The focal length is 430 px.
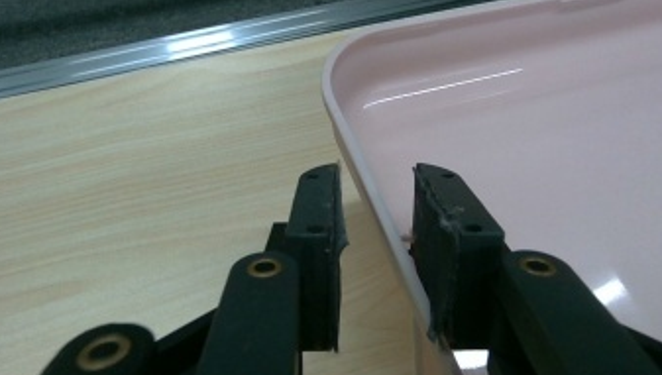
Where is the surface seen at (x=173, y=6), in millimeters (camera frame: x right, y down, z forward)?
(-416, -480, 1119)

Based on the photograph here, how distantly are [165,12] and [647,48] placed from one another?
1.156m

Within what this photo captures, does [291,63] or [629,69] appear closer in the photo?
[629,69]

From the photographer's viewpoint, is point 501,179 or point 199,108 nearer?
point 501,179

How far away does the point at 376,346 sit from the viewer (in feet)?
0.617

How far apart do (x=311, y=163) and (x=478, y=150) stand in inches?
3.43

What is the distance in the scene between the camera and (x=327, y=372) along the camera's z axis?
0.598ft

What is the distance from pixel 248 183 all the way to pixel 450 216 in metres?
0.151

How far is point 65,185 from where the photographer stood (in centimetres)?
21.0

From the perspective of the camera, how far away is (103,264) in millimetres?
195

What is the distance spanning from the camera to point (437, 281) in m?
0.081

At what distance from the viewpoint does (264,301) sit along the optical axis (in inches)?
2.44

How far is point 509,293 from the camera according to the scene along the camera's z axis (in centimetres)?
6.8

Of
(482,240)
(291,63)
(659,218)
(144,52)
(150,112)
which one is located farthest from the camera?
(144,52)

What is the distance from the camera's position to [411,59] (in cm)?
16.5

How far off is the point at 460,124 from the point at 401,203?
0.044m

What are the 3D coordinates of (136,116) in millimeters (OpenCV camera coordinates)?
(-104, -38, 230)

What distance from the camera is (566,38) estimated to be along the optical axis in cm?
17.7

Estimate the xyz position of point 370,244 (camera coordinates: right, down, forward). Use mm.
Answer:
(19, 27, 208)

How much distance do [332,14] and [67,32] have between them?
0.669 m

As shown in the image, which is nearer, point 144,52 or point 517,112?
point 517,112

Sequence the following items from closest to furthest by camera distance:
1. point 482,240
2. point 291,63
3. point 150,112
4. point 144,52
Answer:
point 482,240
point 150,112
point 291,63
point 144,52

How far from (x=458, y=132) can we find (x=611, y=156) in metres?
0.069
